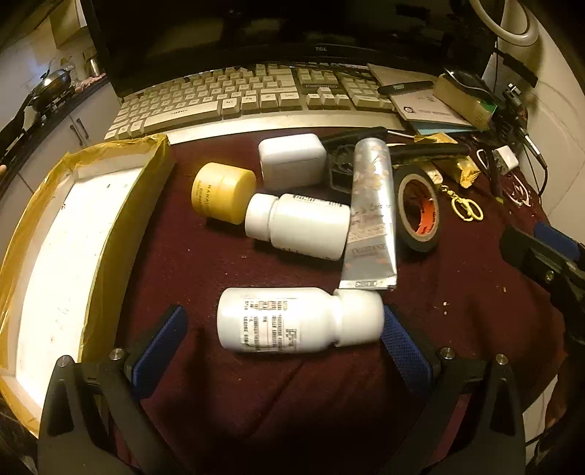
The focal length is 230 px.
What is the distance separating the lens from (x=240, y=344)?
95 millimetres

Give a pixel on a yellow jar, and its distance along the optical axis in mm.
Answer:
[221, 192], 136 mm

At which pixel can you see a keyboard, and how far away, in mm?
[249,97], 228 mm

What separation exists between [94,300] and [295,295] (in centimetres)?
11.5

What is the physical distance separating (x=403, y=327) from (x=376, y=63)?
1.250 ft

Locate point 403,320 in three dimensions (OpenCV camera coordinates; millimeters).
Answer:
(55, 36, 89)

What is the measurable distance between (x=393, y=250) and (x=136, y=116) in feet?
1.110

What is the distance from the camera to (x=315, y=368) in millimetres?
110

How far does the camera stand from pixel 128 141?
0.178 metres

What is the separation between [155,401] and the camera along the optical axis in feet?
0.314

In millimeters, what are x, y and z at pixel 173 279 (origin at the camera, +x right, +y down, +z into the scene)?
(-75, 26, 140)

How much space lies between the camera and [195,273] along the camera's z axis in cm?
14.2

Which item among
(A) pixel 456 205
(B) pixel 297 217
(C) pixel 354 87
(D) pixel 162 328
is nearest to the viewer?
(D) pixel 162 328

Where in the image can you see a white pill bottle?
(293, 320)

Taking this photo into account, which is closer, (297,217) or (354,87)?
(297,217)

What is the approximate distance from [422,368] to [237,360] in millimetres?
95

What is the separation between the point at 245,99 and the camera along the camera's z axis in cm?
22.6

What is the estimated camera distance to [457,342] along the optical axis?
0.106 m

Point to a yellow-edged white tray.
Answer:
[70, 234]

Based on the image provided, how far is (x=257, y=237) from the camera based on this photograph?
139mm

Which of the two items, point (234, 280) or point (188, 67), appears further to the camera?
point (188, 67)

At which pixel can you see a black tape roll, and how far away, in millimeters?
(419, 208), 162 millimeters

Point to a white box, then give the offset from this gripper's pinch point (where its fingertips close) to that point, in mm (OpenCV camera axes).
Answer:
[291, 160], offset (6, -92, 22)
